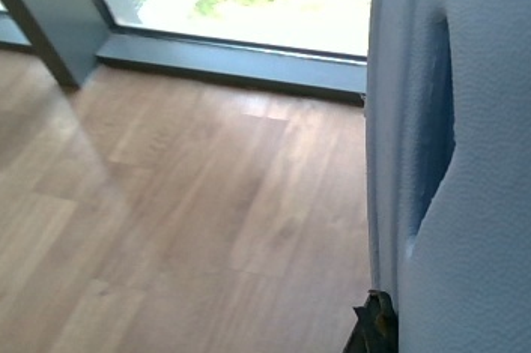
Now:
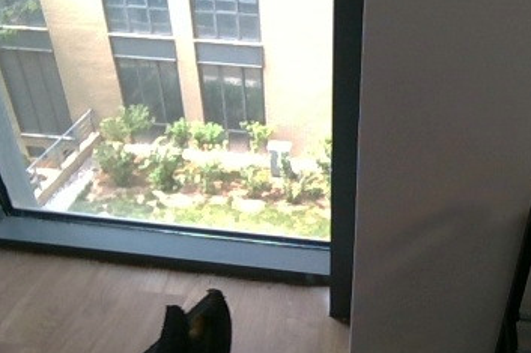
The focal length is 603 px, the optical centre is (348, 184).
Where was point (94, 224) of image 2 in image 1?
[196, 43]
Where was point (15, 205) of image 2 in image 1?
[119, 22]
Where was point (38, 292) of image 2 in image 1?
[148, 112]
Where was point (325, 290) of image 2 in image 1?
hidden
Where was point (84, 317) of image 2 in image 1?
[191, 140]
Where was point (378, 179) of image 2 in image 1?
hidden
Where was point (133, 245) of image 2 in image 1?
[234, 65]
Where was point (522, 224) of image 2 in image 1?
out of view
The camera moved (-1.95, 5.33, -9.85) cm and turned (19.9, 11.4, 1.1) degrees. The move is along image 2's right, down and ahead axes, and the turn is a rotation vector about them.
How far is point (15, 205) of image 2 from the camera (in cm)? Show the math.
Same point in image 1: (119, 22)
Lens distortion: small
With the camera's turn undone = (119, 22) rotated by (-19.9, -11.4, -1.1) degrees = (-23, 236)
Parallax in x = -23 - 15 = -38 px
Pixels from centre = -23 - 348 = -371 px
Depth = (focal length * move right - pixels from centre * move ahead) / parallax = (603 * (-1.95) - (-371) * (-9.85)) / (-38) = (-1175.85 - 3654.35) / (-38) = -4830.2 / (-38) = 127.1 cm
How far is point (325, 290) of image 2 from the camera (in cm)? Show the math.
Same point in image 1: hidden, so can't triangulate
Depth: about 117.1 cm
